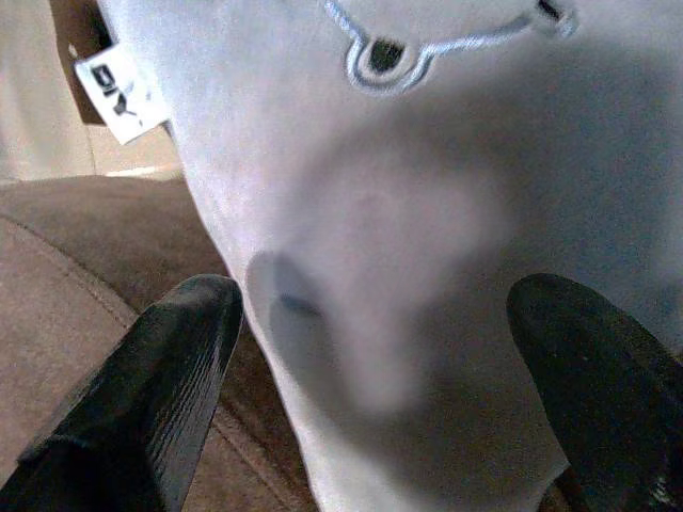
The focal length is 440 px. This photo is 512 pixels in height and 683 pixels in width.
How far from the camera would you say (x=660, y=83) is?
97 millimetres

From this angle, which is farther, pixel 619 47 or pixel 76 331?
pixel 76 331

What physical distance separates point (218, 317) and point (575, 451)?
0.07 meters

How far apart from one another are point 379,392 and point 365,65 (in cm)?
8.2

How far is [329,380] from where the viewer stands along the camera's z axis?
0.392 feet

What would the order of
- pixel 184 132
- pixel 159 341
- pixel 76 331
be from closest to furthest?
pixel 159 341 → pixel 184 132 → pixel 76 331

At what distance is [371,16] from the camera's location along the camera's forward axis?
0.10 m

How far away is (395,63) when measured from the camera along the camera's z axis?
102mm

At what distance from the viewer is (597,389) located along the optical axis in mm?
73

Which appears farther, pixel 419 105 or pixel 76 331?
pixel 76 331

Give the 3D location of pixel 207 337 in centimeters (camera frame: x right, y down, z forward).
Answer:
(-2.5, 1.5, 8.1)

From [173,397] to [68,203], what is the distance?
28.4 cm

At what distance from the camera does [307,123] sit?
0.11m

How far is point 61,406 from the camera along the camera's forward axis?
61mm

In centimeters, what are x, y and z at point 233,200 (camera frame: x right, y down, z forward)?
(-3.1, -1.6, 12.3)

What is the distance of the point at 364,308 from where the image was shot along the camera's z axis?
11.3 centimetres

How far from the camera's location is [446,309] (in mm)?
107

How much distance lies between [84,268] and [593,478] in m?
0.23

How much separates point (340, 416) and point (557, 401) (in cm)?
5.7

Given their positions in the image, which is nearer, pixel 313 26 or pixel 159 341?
pixel 159 341

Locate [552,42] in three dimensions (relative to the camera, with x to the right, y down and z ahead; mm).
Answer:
(46, -48, 97)

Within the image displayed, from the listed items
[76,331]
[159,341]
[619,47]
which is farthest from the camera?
[76,331]

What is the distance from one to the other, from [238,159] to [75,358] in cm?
12.4
